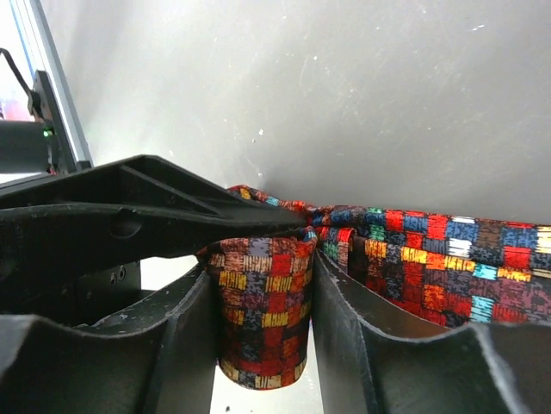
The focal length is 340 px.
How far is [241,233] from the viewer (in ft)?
0.407

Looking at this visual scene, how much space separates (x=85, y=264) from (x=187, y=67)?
6.24 inches

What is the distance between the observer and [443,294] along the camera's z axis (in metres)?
0.109

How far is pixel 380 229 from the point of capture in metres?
0.121

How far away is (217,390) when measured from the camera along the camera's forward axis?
0.235 meters

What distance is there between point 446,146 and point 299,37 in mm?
80

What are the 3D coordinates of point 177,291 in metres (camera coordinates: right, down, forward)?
(-0.027, 0.023, 0.094)

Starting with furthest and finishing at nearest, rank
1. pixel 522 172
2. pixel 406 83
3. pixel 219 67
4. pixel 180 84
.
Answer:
pixel 180 84 > pixel 219 67 > pixel 406 83 > pixel 522 172

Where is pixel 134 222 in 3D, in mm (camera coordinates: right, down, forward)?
(-43, 4, 103)

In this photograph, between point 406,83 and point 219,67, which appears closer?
point 406,83

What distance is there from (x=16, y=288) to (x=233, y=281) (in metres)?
0.057

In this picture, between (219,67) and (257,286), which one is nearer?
(257,286)

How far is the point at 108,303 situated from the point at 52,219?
0.076 metres

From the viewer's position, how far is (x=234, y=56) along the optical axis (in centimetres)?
17.9

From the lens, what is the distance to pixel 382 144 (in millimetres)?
127

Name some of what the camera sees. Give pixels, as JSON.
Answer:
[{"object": "plaid tie", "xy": [263, 310]}]

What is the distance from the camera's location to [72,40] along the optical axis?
0.359 metres

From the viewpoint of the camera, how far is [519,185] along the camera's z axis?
0.099m
